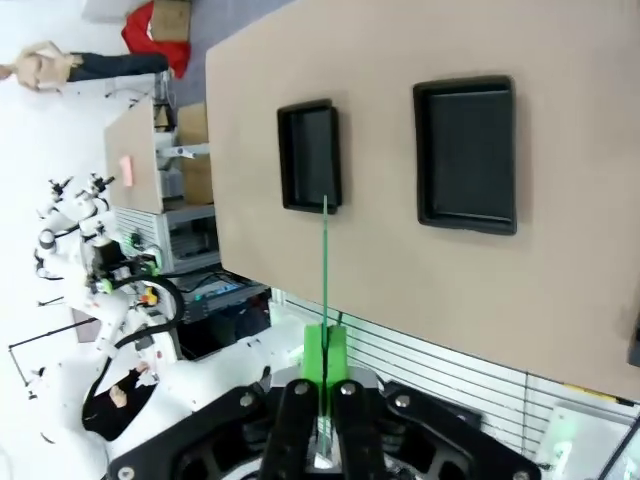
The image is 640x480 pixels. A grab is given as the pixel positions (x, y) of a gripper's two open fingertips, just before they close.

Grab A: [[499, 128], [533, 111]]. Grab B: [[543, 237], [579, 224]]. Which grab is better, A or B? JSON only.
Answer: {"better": "A", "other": "misses"}

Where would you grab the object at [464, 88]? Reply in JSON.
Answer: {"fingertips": [[504, 154], [526, 155]]}

